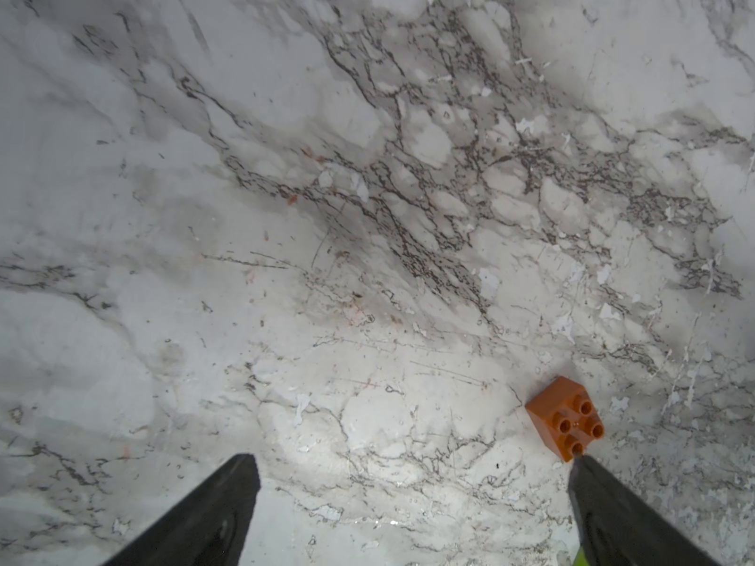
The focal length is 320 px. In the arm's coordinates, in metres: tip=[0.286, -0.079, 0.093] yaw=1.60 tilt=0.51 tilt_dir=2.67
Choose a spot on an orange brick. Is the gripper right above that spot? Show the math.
Orange brick: at (564, 416)
Going straight down, the gripper lands at: (368, 381)
Error right in the image ≈ 0.108 m
Error up in the image ≈ -0.021 m
Image right, in the arm's axes = (cos(yaw), sin(yaw)) = (cos(1.60), sin(1.60)) = (-0.029, 1.000)
Image up, in the arm's axes = (-sin(yaw), cos(yaw)) = (-1.000, -0.029)
Move = error right × image right + error up × image up = 0.108 × (-0.029, 1.000) + (-0.021) × (-1.000, -0.029) = (0.018, 0.109) m
Goal = tip + move = (0.286, -0.079) + (0.018, 0.109) = (0.304, 0.030) m
Distance to move = √(0.018² + 0.109²) = 0.110 m
Lined up (within 0.02 m)? 0.110 ≥ 0.02, so no
